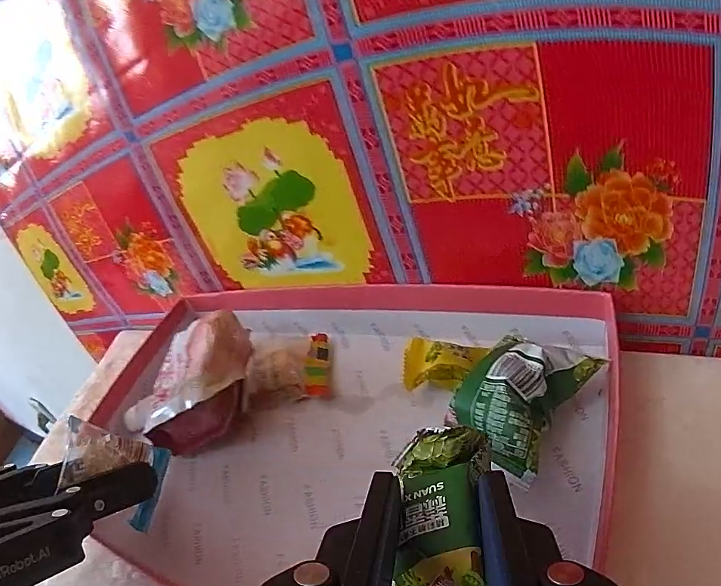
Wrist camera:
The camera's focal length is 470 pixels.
Along the camera's viewing axis, the green packet seen at 441,531 is 10 cm out.
Along the camera's viewing axis, the surface at 531,53 is 14 cm out.
Along the camera's viewing axis, the surface at 194,472 is 23 cm out.
Along the camera's viewing axis, the surface at 407,431 is 20 cm out.
Along the camera's viewing axis, the surface at 678,410 is 16 cm out.
Along the camera's viewing axis, the surface at 363,291 is 25 cm out.
The scene depth at the surface at 608,456 is 13 cm.
